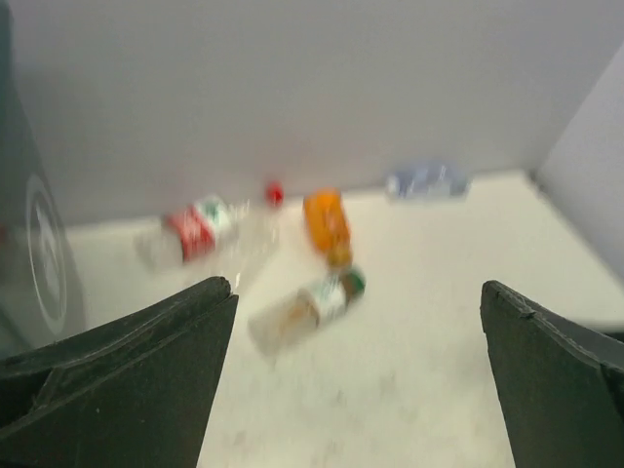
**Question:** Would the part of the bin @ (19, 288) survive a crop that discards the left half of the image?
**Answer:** no

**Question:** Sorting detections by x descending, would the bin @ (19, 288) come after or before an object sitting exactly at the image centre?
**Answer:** after

